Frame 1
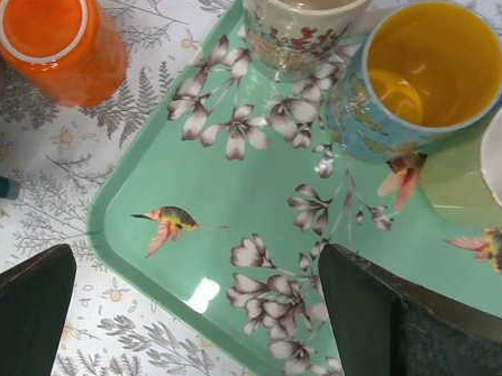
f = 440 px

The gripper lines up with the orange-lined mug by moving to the left.
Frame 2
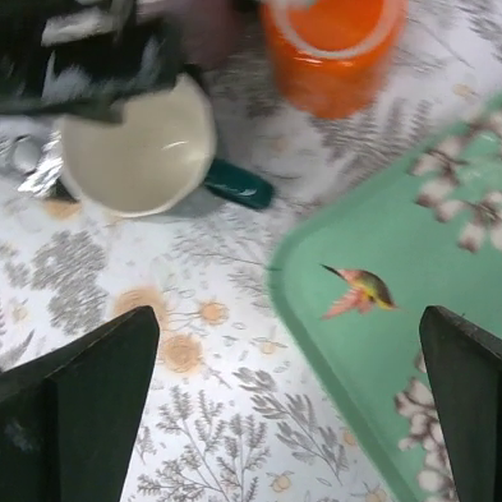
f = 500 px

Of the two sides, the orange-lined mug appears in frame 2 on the right.
